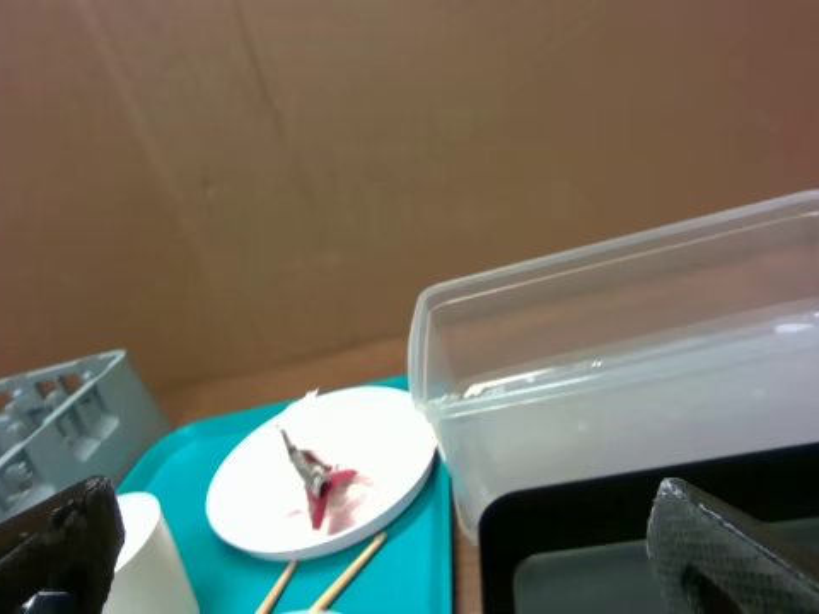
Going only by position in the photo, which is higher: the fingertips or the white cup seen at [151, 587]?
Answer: The fingertips.
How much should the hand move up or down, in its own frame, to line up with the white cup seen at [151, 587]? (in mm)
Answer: 194mm down.
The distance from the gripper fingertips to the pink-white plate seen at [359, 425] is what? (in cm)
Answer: 37.9cm.
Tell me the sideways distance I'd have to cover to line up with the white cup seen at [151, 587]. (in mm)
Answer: 127mm left.
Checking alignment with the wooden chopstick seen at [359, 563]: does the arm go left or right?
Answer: Left.
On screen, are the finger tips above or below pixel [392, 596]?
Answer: Above.
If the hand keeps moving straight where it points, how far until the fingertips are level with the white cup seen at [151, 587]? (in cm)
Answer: 13.6cm.
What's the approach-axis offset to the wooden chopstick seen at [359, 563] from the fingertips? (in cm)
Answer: 17.1cm.
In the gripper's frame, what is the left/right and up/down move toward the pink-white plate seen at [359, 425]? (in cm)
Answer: 2.2cm left, then 21.5cm down.
